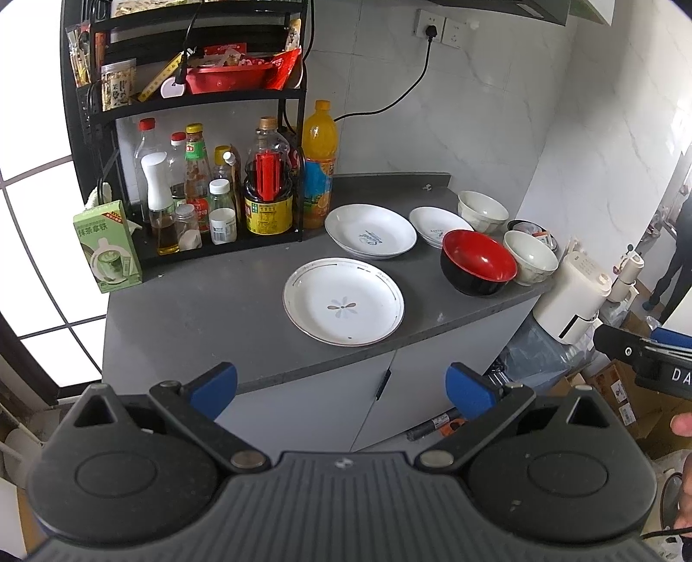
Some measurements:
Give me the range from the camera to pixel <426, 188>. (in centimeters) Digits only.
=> 100.1
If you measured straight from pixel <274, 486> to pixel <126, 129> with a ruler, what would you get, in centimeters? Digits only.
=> 77.5
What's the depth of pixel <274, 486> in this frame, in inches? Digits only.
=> 2.0
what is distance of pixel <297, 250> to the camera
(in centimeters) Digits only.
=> 67.1
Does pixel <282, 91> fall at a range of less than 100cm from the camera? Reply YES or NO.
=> YES
